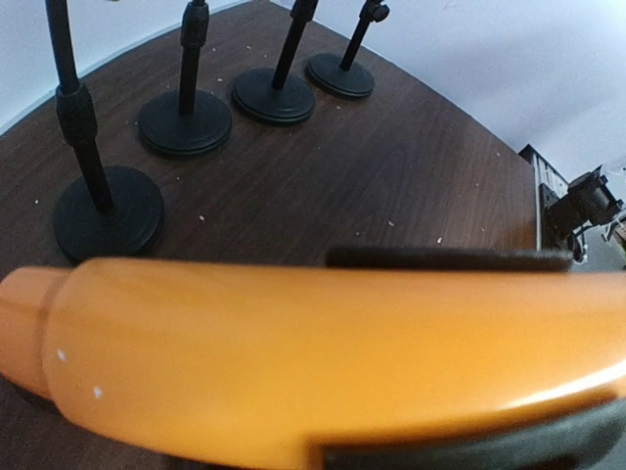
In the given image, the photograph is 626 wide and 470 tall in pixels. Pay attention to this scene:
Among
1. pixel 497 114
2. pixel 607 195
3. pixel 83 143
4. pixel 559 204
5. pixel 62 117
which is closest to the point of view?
pixel 62 117

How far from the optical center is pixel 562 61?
1.517ft

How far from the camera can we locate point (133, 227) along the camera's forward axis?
25.2 cm

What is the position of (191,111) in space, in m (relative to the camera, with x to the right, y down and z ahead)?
(-0.143, -0.146, 0.322)

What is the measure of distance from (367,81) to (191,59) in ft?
1.012

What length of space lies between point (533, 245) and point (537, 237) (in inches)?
1.15

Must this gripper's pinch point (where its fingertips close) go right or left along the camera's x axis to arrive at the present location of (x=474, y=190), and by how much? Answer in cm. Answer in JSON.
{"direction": "right", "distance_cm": 23.4}

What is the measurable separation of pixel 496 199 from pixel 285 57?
1.250 feet

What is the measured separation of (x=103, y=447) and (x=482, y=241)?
0.478 m

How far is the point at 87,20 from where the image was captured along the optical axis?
29.9 cm

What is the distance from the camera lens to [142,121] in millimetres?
309

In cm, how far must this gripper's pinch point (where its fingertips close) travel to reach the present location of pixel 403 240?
29.4

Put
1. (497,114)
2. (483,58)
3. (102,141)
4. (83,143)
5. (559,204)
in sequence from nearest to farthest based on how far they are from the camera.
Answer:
(83,143) < (102,141) < (559,204) < (483,58) < (497,114)

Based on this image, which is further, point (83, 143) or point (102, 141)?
point (102, 141)

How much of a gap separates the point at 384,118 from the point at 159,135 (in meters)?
0.323

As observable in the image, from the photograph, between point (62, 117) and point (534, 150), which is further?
point (534, 150)

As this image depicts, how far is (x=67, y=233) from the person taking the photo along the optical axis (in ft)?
0.747

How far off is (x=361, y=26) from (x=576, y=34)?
0.440 metres

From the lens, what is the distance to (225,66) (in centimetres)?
41.9

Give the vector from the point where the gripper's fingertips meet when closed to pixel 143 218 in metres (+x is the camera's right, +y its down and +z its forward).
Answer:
(-0.157, -0.076, 0.166)

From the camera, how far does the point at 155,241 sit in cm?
26.6

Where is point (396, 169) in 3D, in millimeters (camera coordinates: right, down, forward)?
(99, -99, 421)

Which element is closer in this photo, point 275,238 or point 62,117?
point 62,117

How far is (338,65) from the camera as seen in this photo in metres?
0.479

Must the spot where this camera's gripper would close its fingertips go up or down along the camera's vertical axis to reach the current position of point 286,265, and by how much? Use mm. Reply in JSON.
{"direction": "up", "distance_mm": 34}

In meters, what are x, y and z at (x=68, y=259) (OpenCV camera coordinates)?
(-0.223, 0.013, 0.232)

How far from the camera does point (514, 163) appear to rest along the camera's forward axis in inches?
22.39
